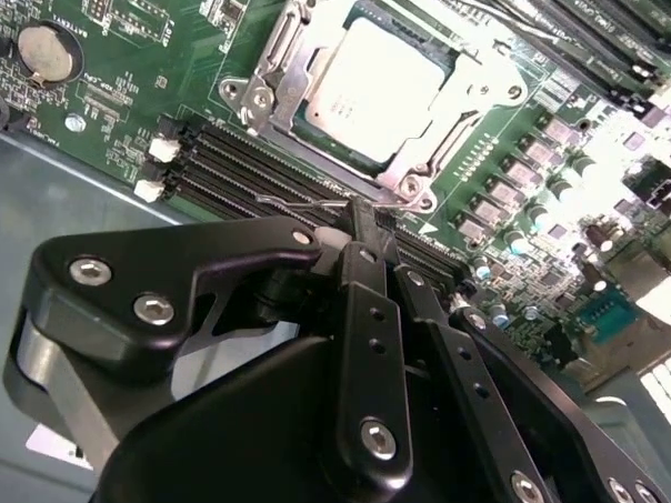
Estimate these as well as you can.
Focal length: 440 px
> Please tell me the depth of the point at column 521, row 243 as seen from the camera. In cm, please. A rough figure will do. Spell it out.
Nineteen centimetres
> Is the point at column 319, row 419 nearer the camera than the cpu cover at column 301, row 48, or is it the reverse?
The point at column 319, row 419
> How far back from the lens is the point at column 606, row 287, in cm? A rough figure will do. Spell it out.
Twenty-one centimetres
